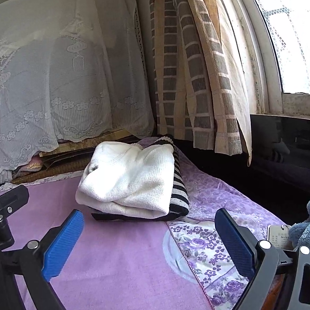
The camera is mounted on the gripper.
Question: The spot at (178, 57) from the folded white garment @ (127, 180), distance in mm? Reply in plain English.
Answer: 430 millimetres

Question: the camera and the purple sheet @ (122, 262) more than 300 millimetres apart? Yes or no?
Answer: no

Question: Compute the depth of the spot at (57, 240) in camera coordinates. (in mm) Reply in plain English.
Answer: 68 millimetres or so.

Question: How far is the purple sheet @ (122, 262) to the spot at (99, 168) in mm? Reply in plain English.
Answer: Estimated: 158 millimetres.

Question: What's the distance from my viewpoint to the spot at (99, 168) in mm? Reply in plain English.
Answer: Its depth is about 267 millimetres.

